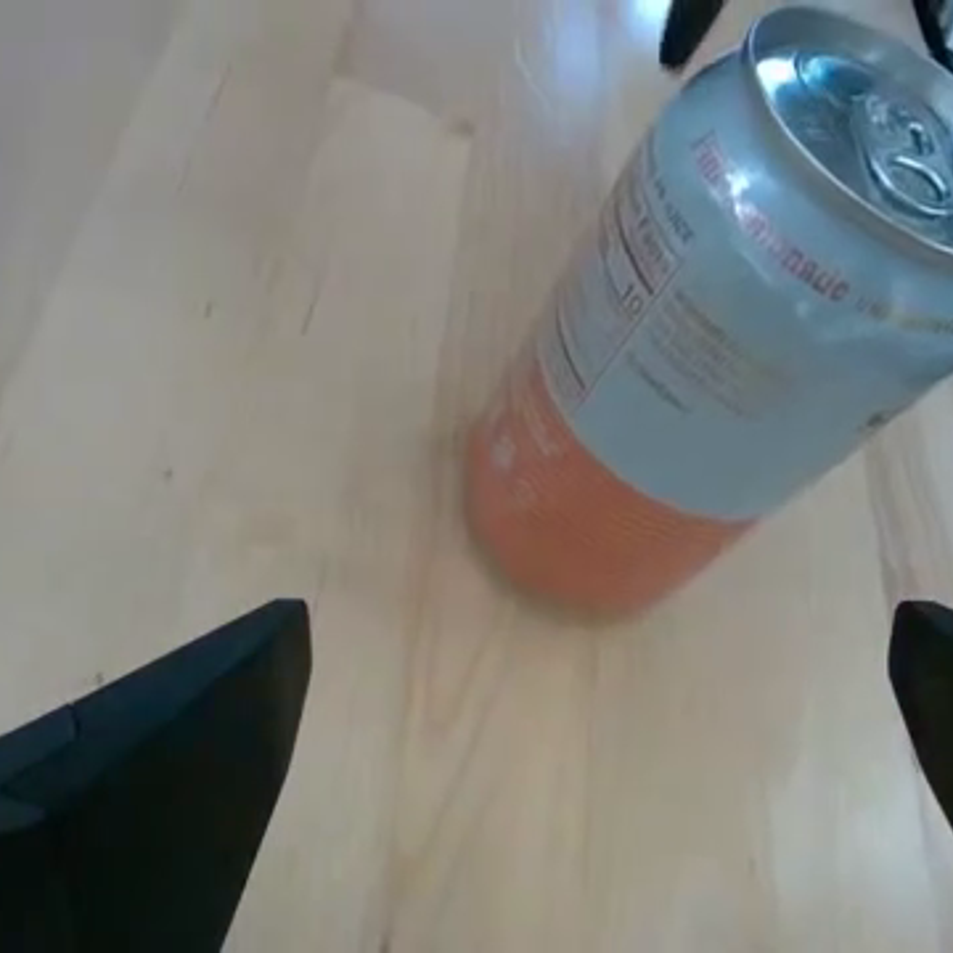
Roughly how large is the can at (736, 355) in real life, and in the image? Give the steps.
Actual size ≈ 12.5 cm
Endpoints: (571, 604), (932, 62)
Apparent size = √((932 - 571)² + (604 - 62)²) = 651 px
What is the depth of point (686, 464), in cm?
15.2
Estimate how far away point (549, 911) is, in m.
0.175
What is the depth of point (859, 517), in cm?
26.1
